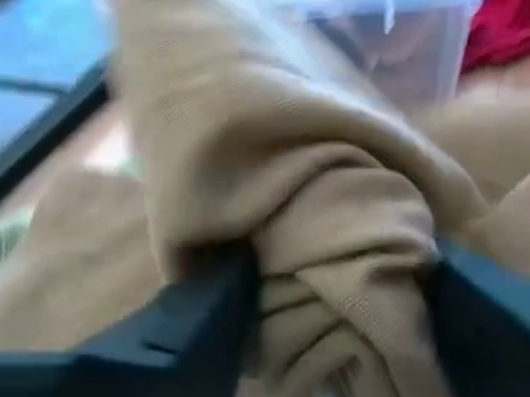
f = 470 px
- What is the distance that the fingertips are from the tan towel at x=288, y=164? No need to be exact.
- 0.03 metres
